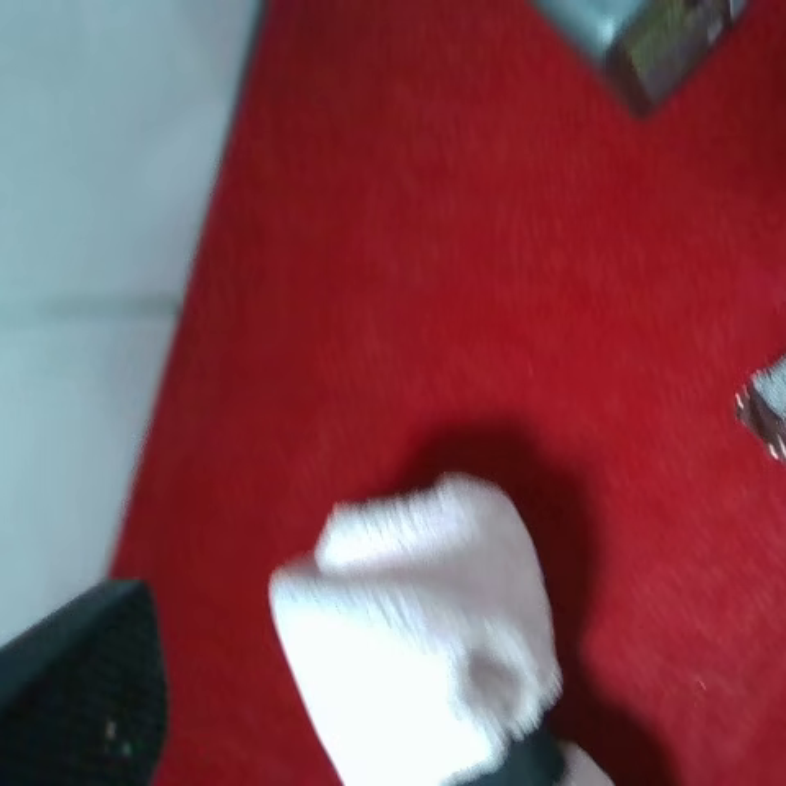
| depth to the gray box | 28 centimeters |
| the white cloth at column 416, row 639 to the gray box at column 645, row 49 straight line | 19 centimeters |
